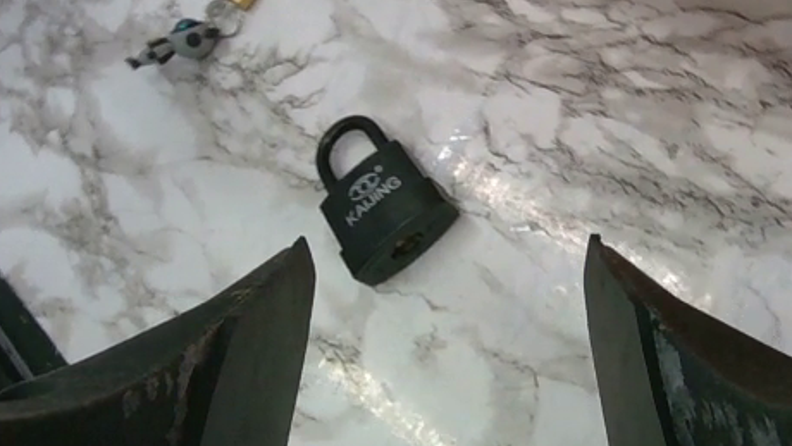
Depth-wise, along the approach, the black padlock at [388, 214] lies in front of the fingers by 10.5cm.
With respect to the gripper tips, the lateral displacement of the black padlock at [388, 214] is 3.3cm left.
